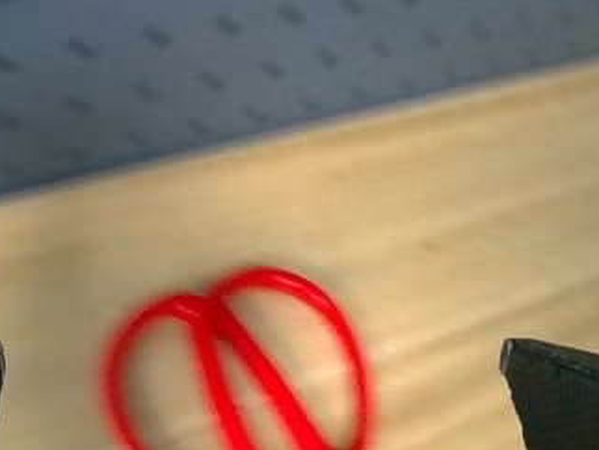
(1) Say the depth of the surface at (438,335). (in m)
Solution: 0.277 m
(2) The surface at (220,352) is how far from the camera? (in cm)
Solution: 24.5 cm
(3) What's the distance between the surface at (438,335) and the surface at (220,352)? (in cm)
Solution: 8.3 cm
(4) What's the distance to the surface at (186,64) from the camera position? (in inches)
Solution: 10.7 in
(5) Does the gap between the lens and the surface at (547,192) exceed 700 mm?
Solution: No
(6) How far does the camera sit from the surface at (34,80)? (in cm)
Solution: 24.3 cm
